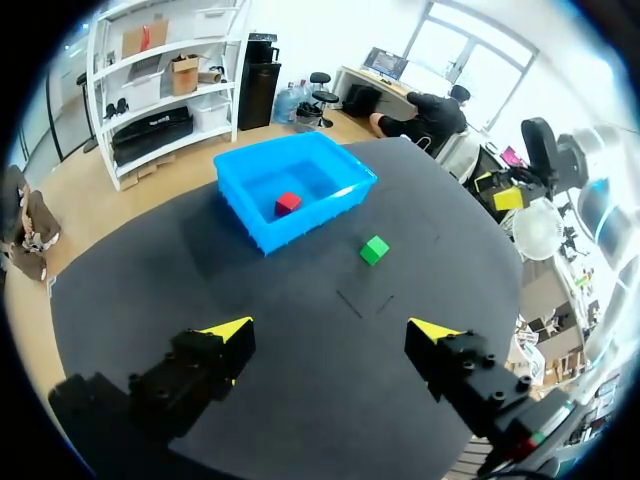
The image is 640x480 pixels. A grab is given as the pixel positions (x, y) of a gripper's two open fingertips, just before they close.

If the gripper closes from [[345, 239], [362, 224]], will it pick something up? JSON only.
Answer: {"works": false, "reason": "misses"}

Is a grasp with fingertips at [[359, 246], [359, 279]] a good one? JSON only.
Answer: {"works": false, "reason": "slips"}

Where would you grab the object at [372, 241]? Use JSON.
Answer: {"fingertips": [[350, 242], [392, 267]]}

